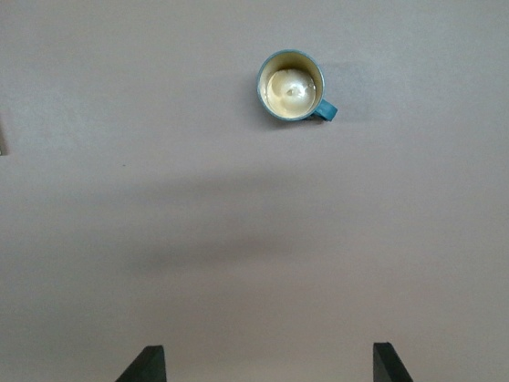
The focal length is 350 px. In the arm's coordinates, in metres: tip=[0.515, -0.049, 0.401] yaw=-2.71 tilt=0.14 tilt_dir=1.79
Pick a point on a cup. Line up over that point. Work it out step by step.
Cup: pixel (290, 79)
Where the gripper would land: (291, 194)
Gap right in the picture ~ 0.000 m
Gap up in the picture ~ 0.170 m
Picture right, in the arm's axes = (cos(yaw), sin(yaw)) = (cos(-2.71), sin(-2.71)) = (-0.908, -0.418)
Picture up, in the arm's axes = (-sin(yaw), cos(yaw)) = (0.418, -0.908)
Move = gap right * picture right + gap up * picture up = 0.000 * (-0.908, -0.418) + 0.170 * (0.418, -0.908) = (0.071, -0.154) m
New position = tip + move = (0.515, -0.049) + (0.071, -0.154) = (0.586, -0.203) m
Distance to move = sqrt(0.071**2 + (-0.154)**2) = 0.170 m
Lined up before moving (within 0.02 m)? 0.170 >= 0.02, so no
